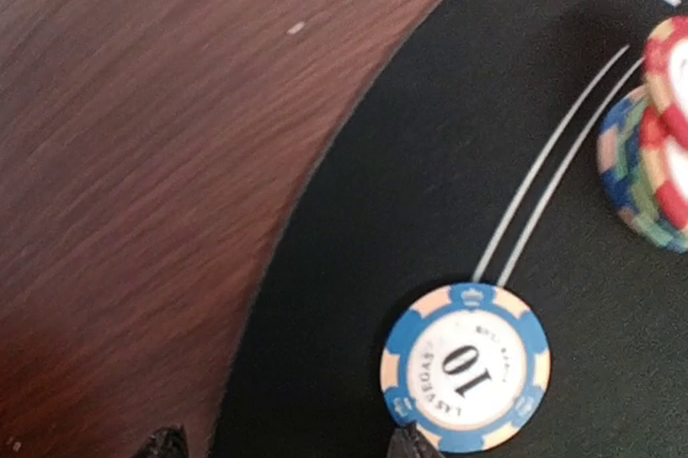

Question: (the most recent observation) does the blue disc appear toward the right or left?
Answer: right

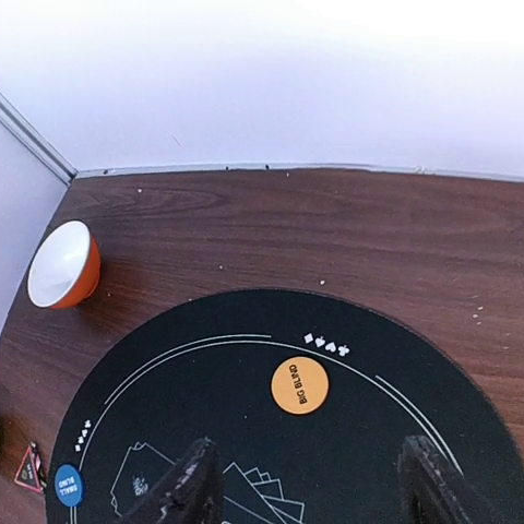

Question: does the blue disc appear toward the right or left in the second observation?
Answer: left

